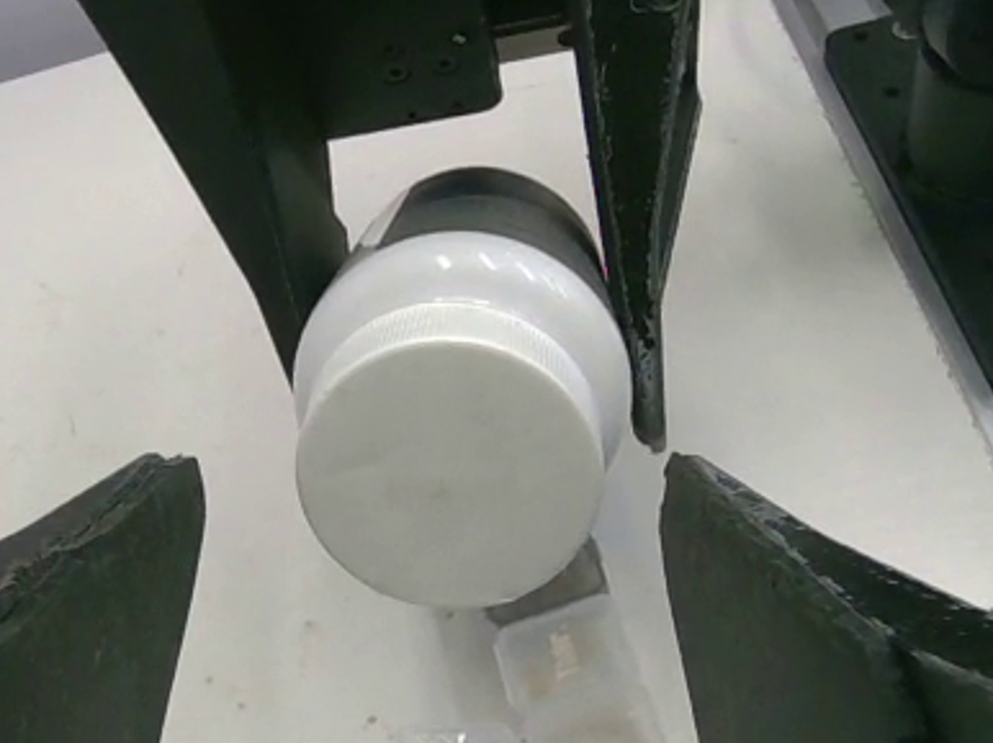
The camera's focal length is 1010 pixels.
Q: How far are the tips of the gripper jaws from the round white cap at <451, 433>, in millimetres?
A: ~27 millimetres
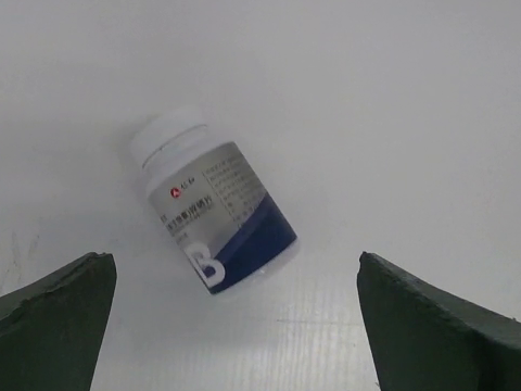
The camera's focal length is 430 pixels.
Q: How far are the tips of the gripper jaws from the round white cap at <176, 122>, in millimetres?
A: ~121 millimetres
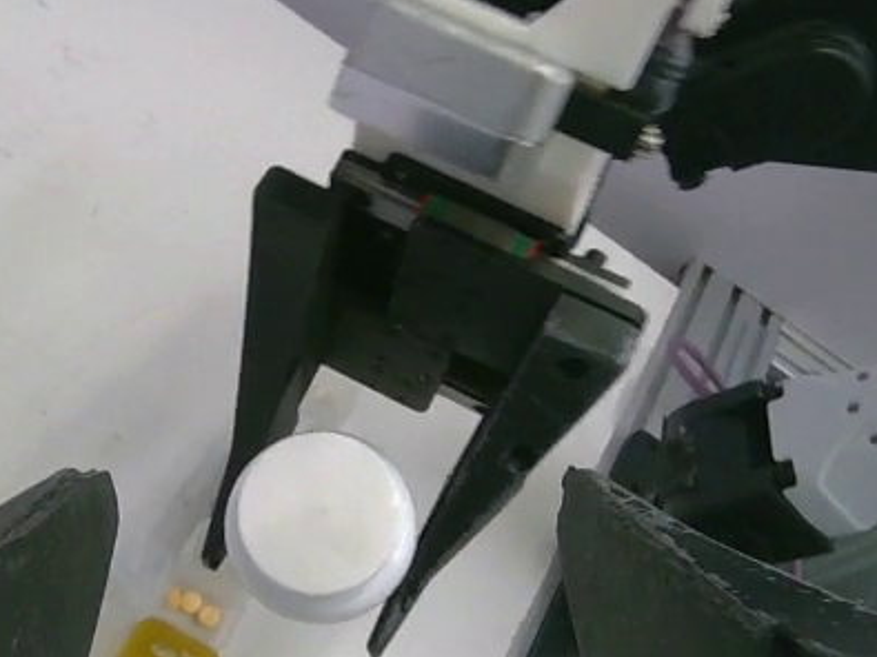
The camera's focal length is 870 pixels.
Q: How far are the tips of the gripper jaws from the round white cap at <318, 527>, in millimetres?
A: ~58 millimetres
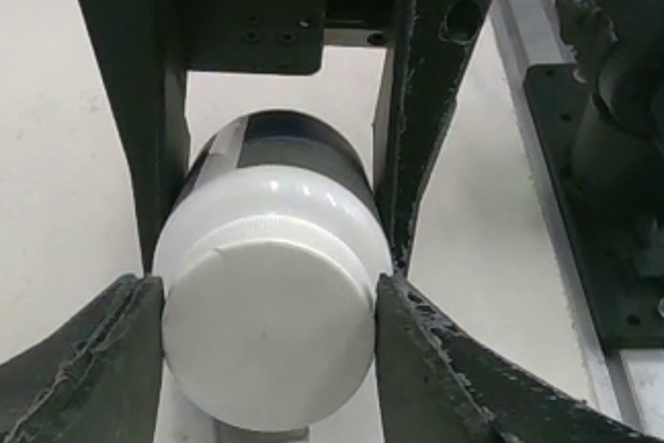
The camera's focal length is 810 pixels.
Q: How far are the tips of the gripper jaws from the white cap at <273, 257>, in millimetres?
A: ~12 millimetres
